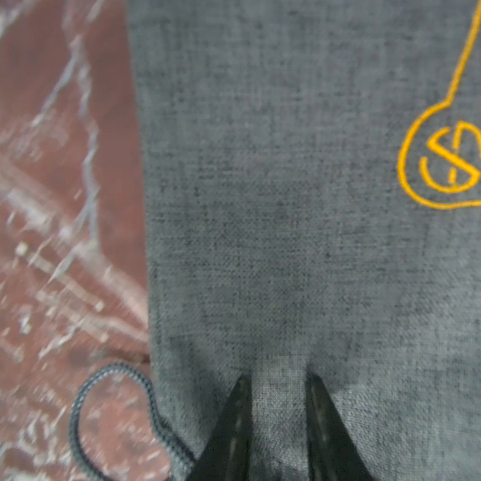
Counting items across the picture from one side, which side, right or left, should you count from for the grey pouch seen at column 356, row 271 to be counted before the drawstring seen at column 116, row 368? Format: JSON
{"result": "right"}

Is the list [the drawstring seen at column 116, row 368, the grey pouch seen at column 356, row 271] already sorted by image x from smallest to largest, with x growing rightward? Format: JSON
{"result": "yes"}

